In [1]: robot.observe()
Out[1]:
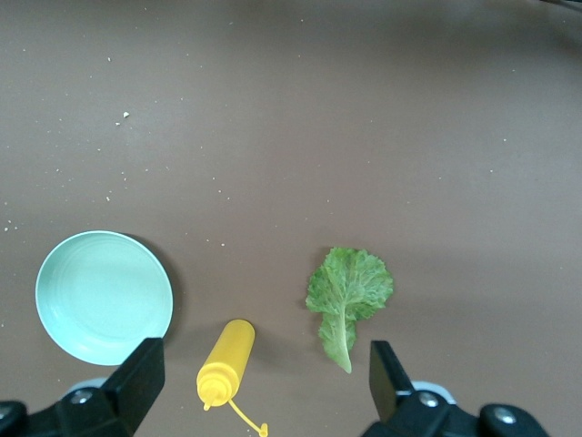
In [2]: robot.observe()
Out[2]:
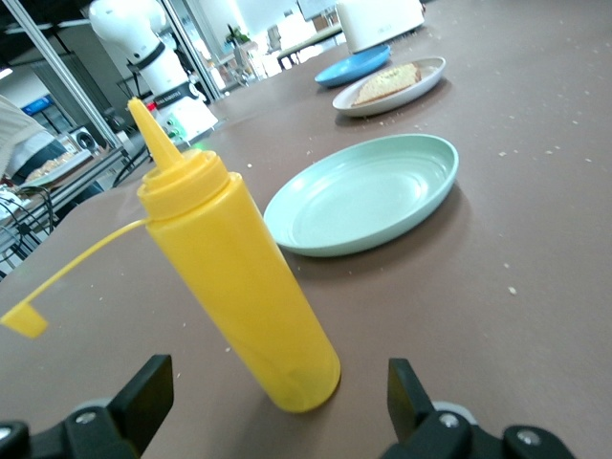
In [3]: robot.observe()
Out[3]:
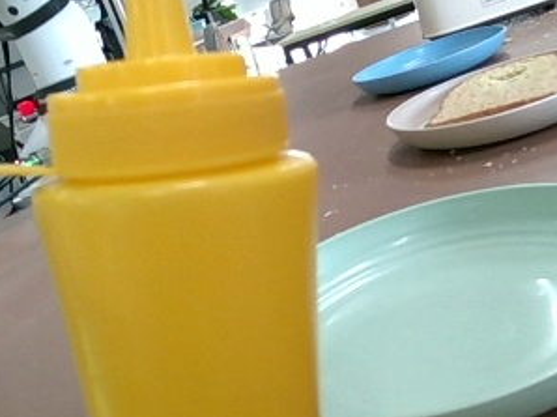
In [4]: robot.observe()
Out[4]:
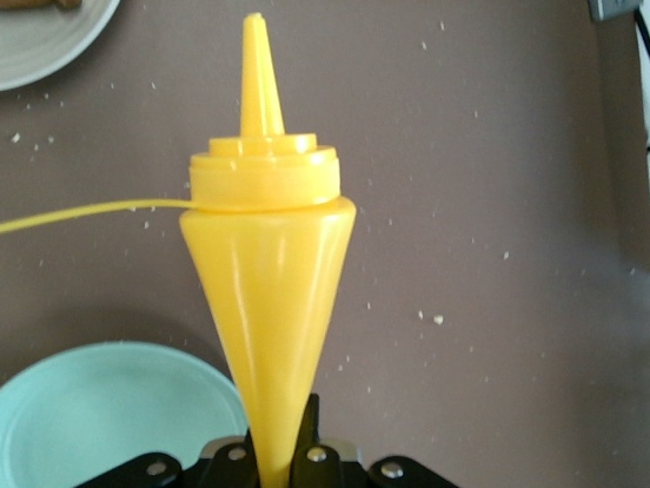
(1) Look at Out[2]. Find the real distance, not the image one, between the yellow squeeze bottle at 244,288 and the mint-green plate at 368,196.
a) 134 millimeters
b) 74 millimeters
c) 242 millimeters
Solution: c
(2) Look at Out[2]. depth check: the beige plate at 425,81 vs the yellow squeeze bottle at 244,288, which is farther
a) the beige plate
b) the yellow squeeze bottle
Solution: a
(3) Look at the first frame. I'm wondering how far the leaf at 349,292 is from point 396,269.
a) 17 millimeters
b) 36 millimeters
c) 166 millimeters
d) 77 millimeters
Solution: d
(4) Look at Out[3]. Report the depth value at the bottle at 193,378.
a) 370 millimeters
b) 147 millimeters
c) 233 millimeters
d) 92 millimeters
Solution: d
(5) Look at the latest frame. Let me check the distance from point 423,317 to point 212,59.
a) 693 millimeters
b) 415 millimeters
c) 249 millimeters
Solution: c
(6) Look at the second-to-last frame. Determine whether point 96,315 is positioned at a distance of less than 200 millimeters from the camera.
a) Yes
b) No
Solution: a
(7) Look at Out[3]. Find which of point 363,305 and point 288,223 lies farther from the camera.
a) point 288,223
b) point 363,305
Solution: b
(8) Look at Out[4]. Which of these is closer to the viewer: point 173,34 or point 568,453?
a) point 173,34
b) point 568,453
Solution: a
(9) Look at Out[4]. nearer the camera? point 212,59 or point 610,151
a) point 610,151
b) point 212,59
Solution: b
